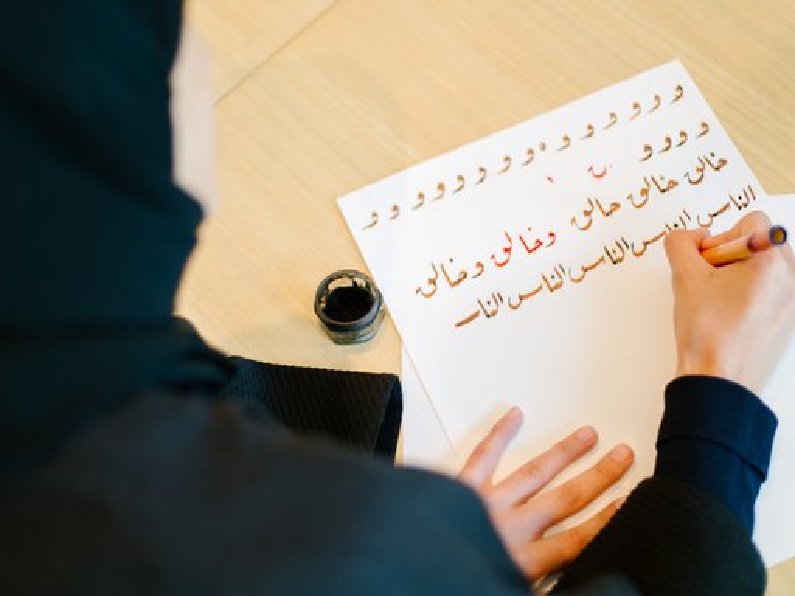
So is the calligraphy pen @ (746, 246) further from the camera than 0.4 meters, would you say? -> yes
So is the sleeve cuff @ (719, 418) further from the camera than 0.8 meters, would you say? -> no
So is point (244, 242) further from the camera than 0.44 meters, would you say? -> yes
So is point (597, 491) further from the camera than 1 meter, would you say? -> no
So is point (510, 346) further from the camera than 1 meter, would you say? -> no
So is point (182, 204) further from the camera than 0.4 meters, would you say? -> yes
